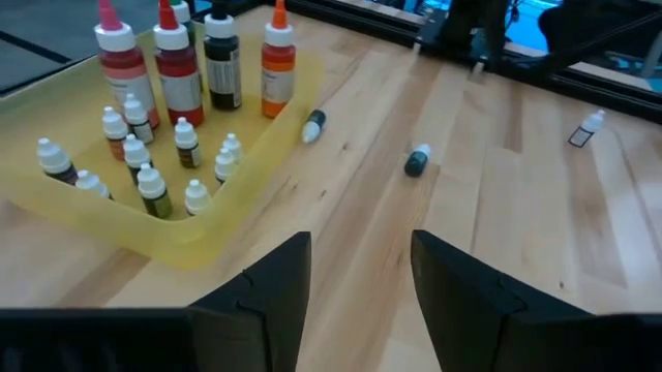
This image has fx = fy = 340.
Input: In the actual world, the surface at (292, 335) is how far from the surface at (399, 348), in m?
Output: 0.168 metres.
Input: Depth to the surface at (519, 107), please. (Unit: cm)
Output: 48.9 centimetres.
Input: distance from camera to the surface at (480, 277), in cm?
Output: 7.2 centimetres.
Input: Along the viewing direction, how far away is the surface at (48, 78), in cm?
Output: 29.3 centimetres.
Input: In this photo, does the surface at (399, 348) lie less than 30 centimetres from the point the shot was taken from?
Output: Yep.
